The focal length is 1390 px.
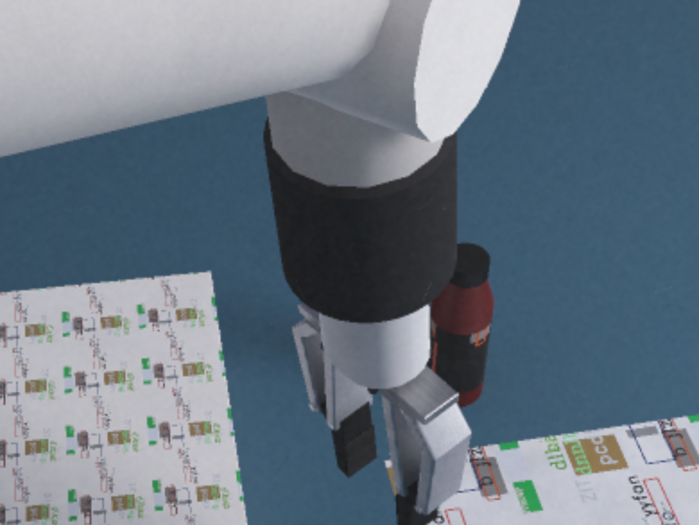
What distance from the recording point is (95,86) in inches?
11.70

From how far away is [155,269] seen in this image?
1085mm

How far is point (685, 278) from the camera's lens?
1090 mm

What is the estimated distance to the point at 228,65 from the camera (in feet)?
1.153

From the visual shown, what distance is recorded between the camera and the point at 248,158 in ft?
3.896

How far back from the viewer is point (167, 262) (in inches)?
42.95

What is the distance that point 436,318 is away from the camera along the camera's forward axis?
0.939m

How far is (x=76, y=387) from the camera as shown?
2.875 feet
